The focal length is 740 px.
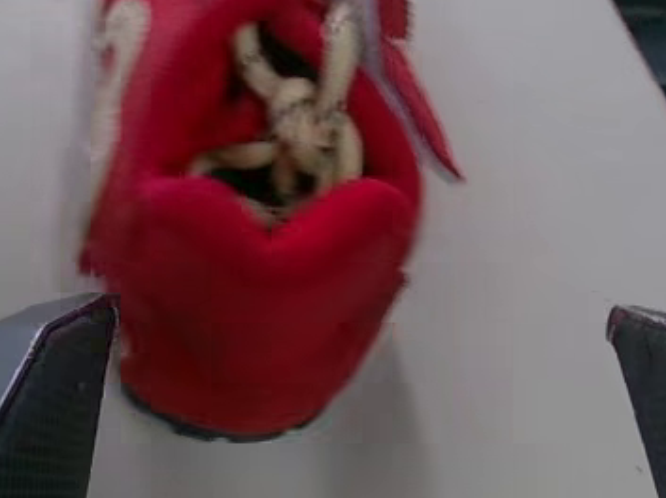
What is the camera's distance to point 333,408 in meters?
0.148

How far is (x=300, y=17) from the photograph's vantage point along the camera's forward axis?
12.7 centimetres

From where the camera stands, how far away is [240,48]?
0.125 metres

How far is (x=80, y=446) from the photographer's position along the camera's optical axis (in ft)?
0.274

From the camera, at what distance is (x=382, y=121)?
0.131m

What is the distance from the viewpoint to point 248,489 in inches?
5.33

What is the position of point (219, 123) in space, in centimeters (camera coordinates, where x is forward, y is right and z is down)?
(12.6, -1.9, -2.1)

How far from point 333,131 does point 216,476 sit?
0.066 m

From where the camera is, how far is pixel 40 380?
7.2cm

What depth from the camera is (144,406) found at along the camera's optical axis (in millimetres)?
135

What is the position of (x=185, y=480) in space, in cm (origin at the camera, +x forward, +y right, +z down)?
(13.2, -2.7, 4.3)

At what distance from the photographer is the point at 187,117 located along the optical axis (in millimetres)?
119

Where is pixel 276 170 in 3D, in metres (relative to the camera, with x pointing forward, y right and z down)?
(0.129, -0.010, -0.013)
